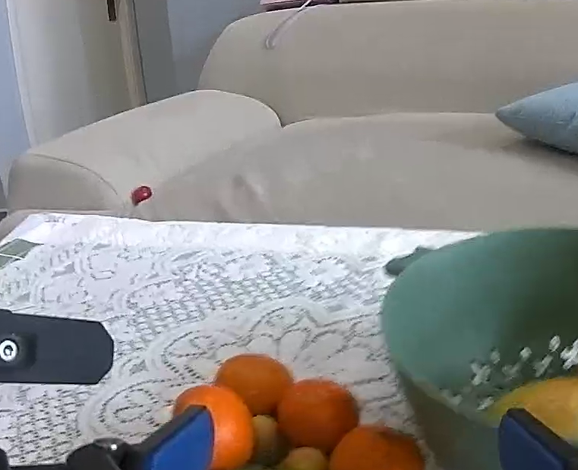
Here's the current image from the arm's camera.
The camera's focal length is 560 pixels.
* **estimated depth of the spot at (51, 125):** 102.1in
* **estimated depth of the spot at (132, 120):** 44.4in
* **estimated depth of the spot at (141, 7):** 115.1in
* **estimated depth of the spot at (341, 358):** 15.0in
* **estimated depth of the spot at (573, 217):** 23.1in
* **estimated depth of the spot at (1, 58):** 87.0in
